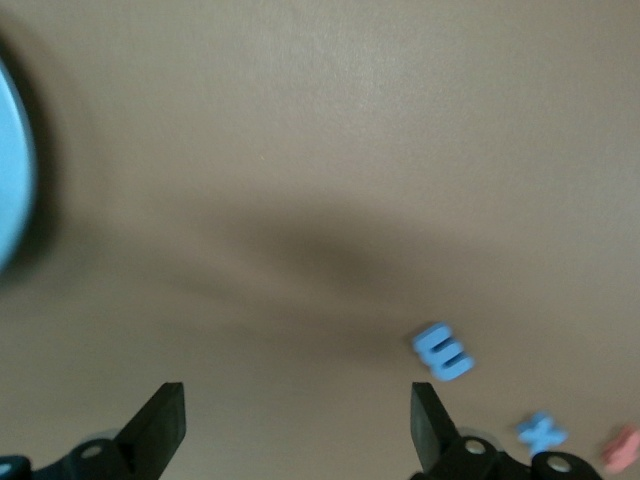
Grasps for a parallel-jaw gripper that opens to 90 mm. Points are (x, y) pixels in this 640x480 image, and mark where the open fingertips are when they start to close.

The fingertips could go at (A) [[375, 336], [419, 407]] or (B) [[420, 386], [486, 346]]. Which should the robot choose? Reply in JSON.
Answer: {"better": "B", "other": "misses"}

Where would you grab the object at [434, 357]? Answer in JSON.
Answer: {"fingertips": [[411, 368], [470, 331]]}

